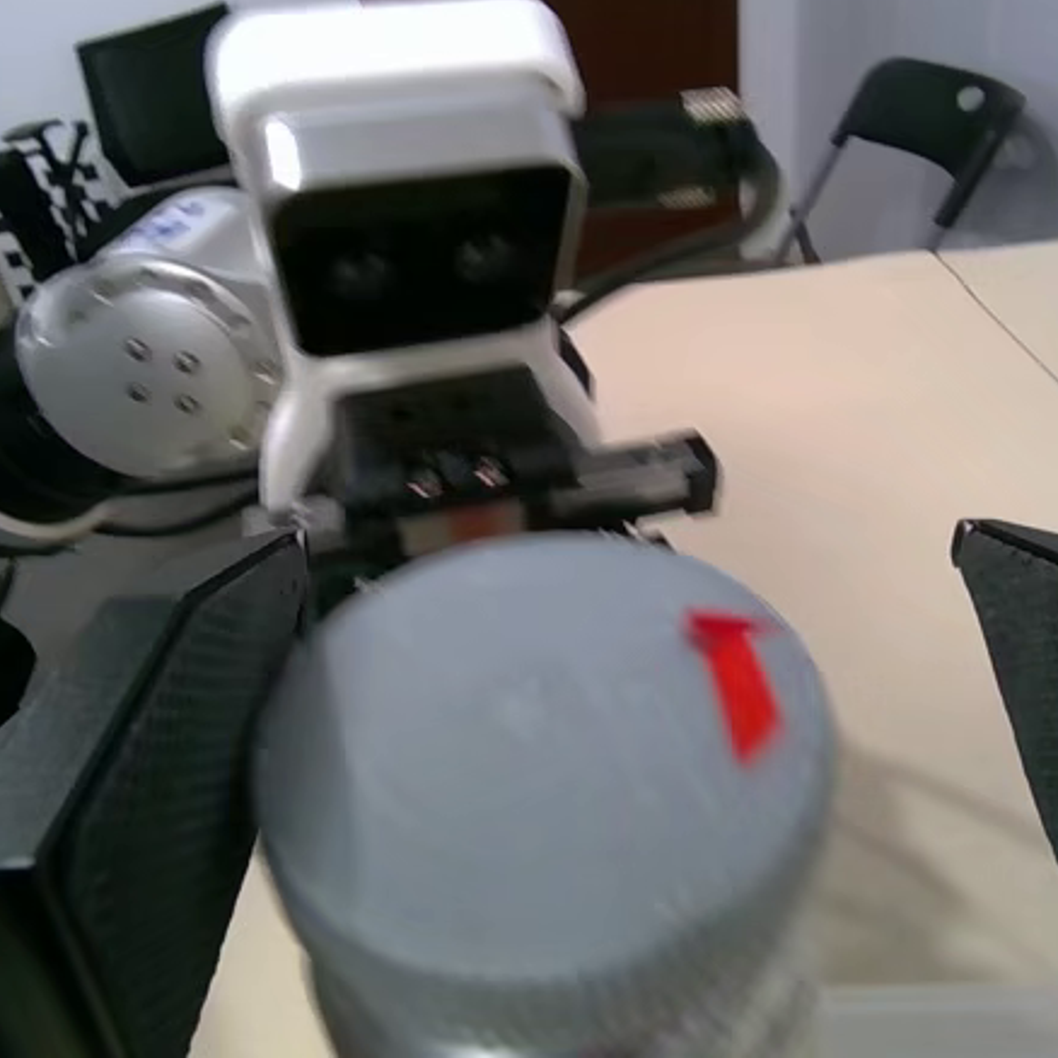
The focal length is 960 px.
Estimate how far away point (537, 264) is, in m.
0.143
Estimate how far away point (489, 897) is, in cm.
6.6
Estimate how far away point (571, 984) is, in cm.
6.1
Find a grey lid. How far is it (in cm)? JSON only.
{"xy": [525, 846], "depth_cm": 6.9}
